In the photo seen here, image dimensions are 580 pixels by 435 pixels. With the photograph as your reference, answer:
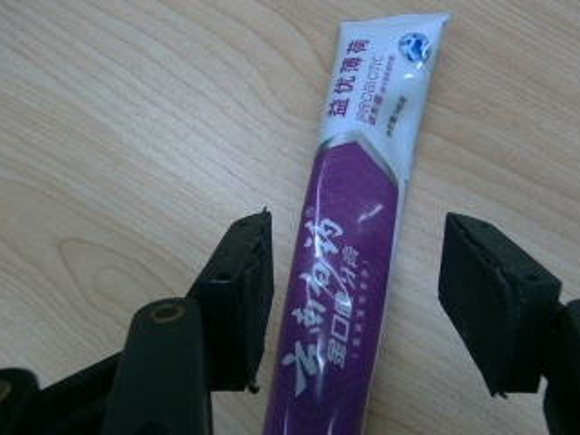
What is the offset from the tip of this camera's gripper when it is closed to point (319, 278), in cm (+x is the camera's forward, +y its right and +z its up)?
(1.4, -0.9, -1.3)

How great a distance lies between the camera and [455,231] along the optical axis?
0.088 m

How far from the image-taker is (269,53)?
0.173 metres

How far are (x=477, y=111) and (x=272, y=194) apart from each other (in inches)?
3.63

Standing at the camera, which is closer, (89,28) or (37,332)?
(37,332)

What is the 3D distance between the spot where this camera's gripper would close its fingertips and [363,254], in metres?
0.020

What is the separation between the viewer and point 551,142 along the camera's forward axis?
15.3 cm

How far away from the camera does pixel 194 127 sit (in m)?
0.167

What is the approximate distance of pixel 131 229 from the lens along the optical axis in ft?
0.523

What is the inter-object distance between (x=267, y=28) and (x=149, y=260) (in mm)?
112

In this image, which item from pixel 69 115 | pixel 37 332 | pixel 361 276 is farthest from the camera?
pixel 69 115

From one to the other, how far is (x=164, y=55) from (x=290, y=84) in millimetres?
58

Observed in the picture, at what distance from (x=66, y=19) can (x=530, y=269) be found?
0.692ft

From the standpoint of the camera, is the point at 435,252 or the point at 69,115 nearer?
the point at 435,252

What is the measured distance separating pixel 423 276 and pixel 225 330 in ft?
0.313

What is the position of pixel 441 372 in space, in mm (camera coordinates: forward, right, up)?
(137, 54, -56)

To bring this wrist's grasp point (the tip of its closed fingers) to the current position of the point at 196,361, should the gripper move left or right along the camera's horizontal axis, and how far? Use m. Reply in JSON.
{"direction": "left", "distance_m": 0.032}

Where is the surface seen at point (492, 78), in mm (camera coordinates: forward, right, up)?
(161, 87, 60)

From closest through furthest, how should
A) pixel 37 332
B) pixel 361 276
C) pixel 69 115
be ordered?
pixel 361 276
pixel 37 332
pixel 69 115

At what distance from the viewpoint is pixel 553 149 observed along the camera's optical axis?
152 mm

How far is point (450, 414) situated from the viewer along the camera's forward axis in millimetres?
134

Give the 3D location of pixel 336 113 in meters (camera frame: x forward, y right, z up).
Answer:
(0.141, 0.017, 0.037)

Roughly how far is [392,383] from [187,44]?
16.3 cm

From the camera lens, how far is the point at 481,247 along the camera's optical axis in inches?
3.07

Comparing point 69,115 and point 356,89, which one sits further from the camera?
point 69,115

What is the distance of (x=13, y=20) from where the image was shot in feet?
0.616

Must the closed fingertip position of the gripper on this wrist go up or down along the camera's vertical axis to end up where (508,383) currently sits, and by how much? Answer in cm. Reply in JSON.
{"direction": "down", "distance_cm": 2.4}
